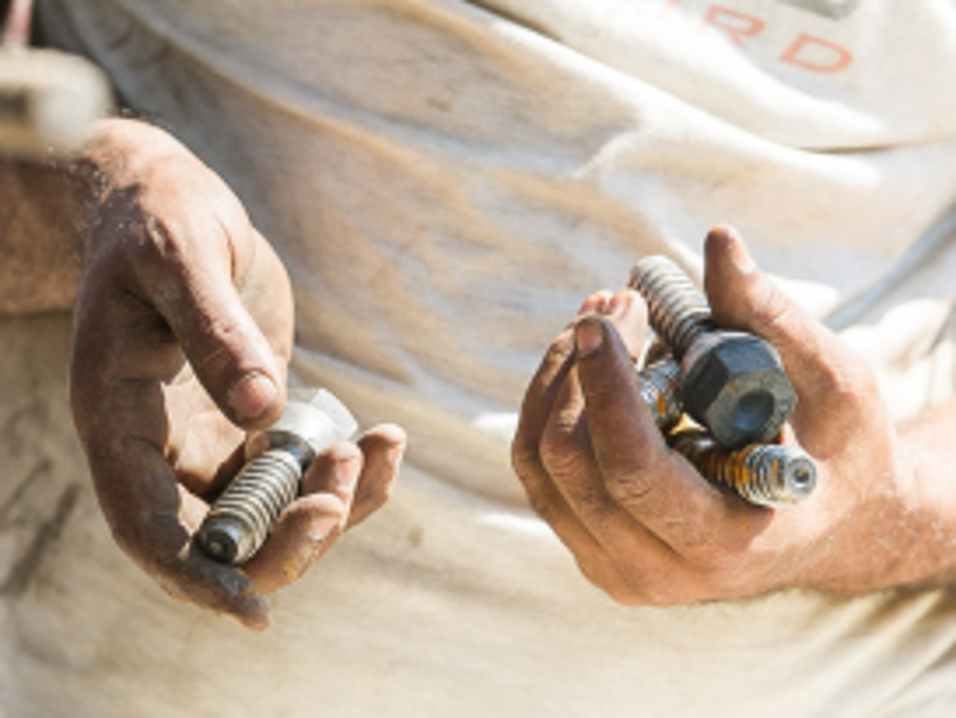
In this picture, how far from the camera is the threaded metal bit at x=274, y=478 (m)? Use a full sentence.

The distance between the lens and the threaded metal bit at x=274, y=478 is 0.885 m.

